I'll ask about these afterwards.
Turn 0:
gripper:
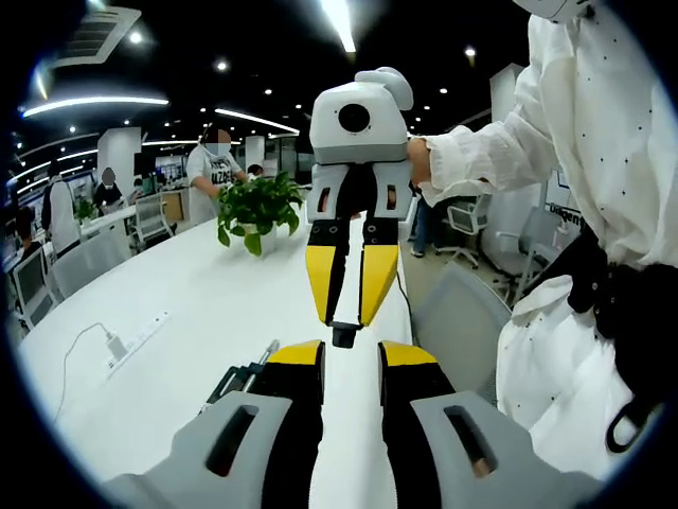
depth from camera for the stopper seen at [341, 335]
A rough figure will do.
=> The camera is 12 centimetres from the stopper seen at [341, 335].
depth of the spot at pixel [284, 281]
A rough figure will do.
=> 64 centimetres, roughly.
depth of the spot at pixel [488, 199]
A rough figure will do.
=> That's 232 centimetres.
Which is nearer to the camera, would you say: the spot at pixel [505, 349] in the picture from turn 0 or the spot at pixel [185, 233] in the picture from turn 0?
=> Closer: the spot at pixel [505, 349] in the picture from turn 0
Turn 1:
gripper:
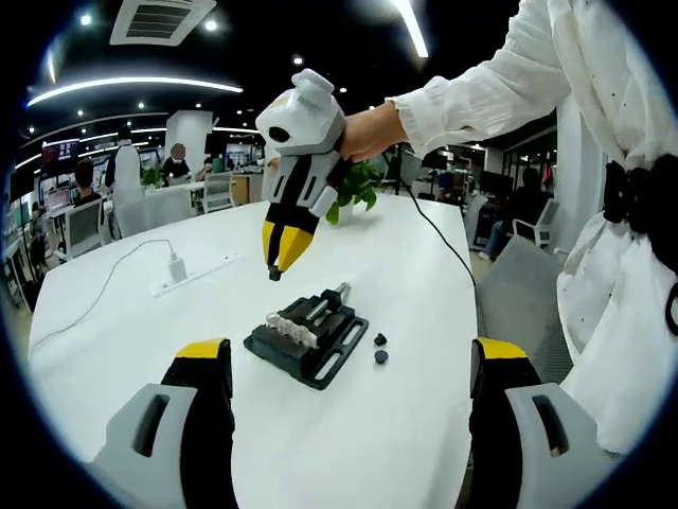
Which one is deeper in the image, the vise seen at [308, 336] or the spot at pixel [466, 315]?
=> The spot at pixel [466, 315] is further away.
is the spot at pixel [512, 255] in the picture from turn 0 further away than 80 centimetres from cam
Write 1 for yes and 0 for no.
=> 1
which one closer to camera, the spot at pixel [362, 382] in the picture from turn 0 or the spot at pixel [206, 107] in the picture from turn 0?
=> the spot at pixel [362, 382] in the picture from turn 0
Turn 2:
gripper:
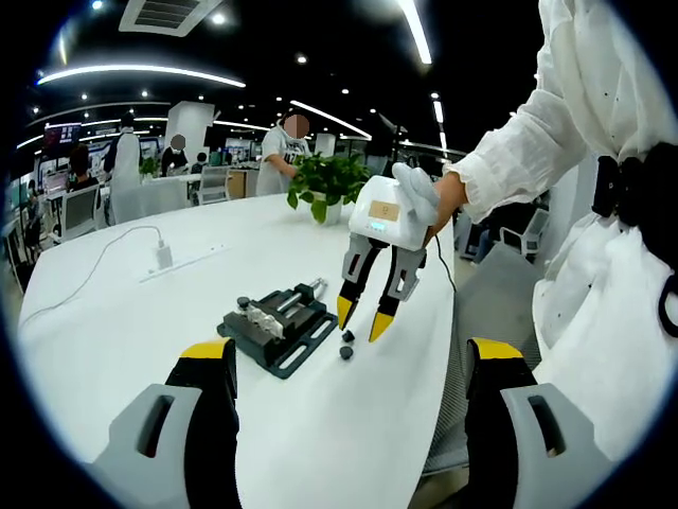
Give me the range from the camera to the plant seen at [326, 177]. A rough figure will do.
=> Depth: 82 centimetres.
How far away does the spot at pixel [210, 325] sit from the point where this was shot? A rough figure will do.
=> Somewhere near 28 centimetres.
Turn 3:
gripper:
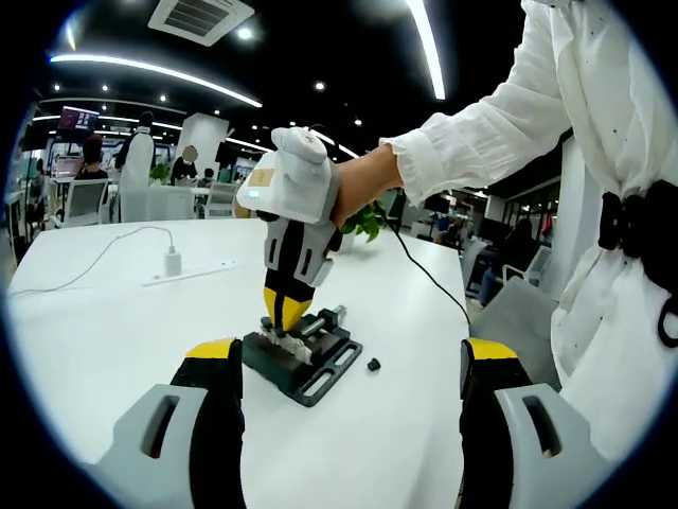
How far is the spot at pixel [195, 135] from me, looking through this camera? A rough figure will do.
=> 432 centimetres from the camera.
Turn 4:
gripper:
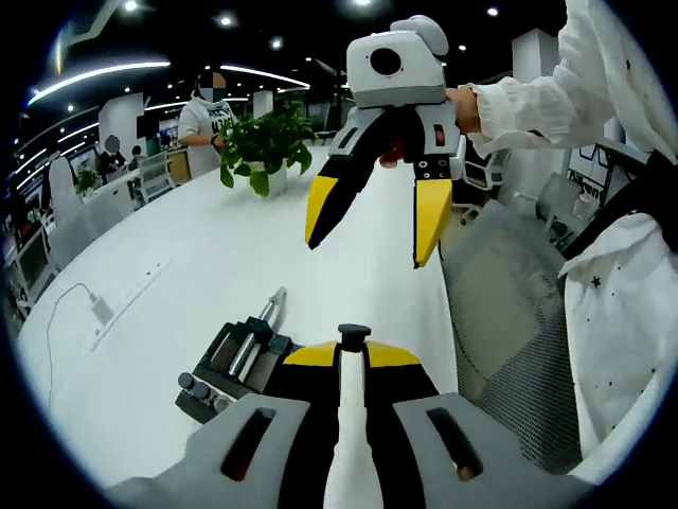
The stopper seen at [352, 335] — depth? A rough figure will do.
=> Depth: 12 centimetres.
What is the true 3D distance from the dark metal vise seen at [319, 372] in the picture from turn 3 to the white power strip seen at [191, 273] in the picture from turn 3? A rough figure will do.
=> They're about 38 centimetres apart.
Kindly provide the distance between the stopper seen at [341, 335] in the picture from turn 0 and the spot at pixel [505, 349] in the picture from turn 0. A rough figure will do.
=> Estimated: 22 centimetres.
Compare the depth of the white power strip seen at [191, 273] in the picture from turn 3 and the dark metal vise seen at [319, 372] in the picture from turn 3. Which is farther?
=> The white power strip is further away.
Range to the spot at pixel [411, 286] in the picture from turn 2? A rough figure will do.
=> Estimated at 24 centimetres.
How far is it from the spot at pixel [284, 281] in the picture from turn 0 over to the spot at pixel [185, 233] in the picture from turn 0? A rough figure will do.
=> They're about 85 centimetres apart.
